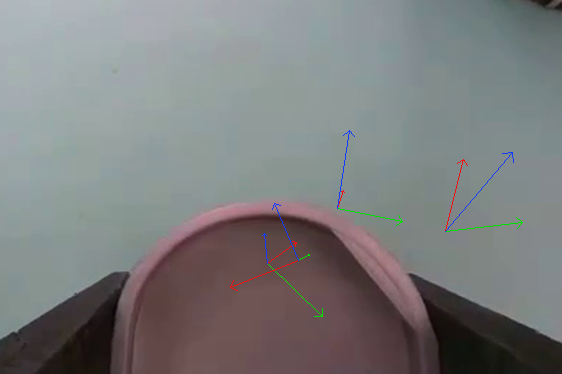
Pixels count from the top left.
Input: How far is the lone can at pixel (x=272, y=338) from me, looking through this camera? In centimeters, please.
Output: 8.9 centimetres
